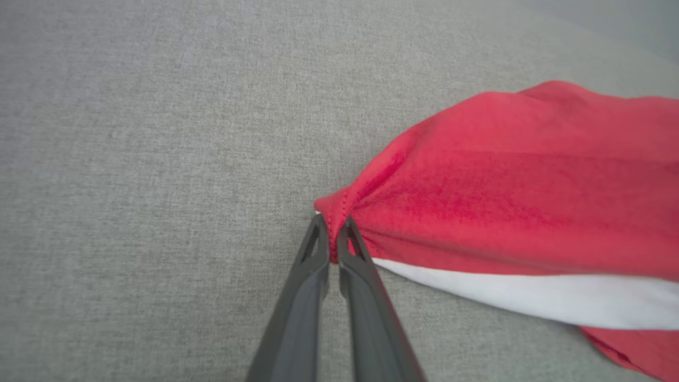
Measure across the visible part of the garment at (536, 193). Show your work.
Physical size ~ 12.1 cm
Edge pixels: (491, 304), (580, 87)
Size in the image = sqrt((580 - 491)**2 + (304 - 87)**2) = 235 px
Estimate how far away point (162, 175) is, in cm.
11.9
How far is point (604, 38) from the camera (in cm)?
31.6
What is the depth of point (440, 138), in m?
0.113
